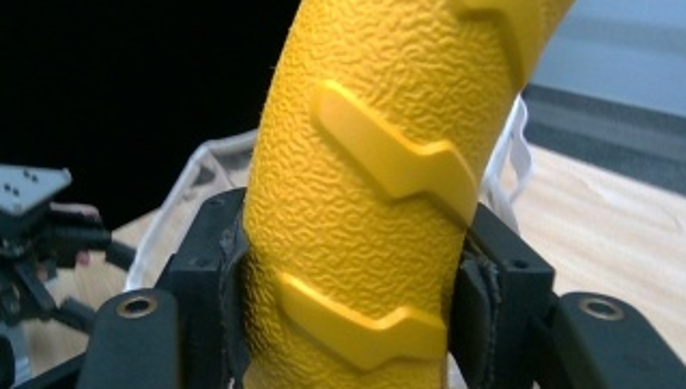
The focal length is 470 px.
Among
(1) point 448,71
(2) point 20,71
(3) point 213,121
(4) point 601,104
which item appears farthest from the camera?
(4) point 601,104

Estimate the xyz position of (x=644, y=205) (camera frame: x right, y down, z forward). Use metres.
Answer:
(0.296, 0.011, 0.488)

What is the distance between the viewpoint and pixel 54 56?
102.4 cm

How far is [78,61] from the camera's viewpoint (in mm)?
1057

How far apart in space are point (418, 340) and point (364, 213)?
0.02 metres

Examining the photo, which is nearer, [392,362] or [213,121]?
[392,362]

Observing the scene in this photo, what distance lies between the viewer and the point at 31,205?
0.34 m

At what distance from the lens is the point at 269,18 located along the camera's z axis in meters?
1.30

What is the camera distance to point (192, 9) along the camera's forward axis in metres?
1.16

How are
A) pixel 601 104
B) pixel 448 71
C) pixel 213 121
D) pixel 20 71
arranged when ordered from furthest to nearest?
pixel 601 104, pixel 213 121, pixel 20 71, pixel 448 71

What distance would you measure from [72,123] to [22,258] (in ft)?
2.93

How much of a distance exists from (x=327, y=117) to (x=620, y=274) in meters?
0.44

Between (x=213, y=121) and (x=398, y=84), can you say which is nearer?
(x=398, y=84)

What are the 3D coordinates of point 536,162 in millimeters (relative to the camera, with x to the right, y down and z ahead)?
(225, -38, 571)

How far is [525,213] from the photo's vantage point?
50.1cm

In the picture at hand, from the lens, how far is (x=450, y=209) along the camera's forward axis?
0.07 meters

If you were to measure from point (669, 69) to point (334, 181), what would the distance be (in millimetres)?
1768

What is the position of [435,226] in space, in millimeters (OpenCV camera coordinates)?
(13, 5, 70)

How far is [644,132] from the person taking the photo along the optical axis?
62.41 inches

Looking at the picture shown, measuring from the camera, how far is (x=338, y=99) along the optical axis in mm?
63

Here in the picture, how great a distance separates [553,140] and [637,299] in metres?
1.39

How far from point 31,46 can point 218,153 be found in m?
0.93

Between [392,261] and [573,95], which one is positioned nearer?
[392,261]
